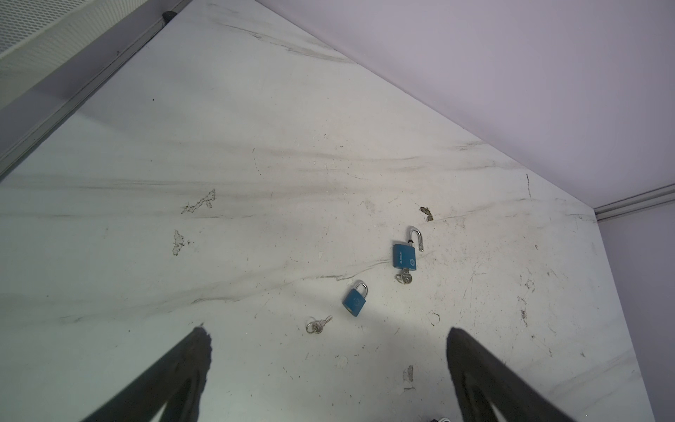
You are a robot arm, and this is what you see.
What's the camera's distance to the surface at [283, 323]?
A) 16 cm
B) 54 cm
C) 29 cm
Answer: C)
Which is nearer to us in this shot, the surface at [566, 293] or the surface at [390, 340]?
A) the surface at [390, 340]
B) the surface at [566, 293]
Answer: A)
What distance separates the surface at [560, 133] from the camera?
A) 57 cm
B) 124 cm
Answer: A)
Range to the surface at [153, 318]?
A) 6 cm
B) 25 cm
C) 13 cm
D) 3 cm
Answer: B)
